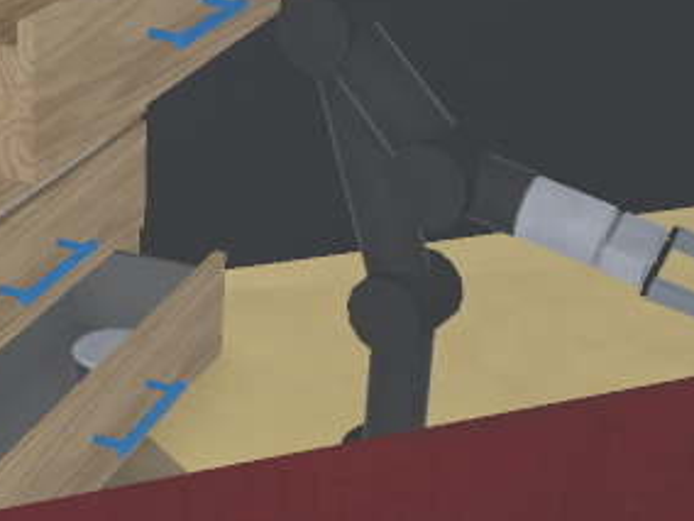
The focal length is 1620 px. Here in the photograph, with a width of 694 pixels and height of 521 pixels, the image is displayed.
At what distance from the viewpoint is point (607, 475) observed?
3.735ft

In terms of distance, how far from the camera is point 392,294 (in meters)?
1.445

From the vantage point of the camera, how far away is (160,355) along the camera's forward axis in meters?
1.586

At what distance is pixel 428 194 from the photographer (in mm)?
1330

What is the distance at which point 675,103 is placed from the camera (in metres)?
2.370

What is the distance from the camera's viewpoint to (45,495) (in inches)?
55.10

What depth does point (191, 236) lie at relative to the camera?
2.131 metres
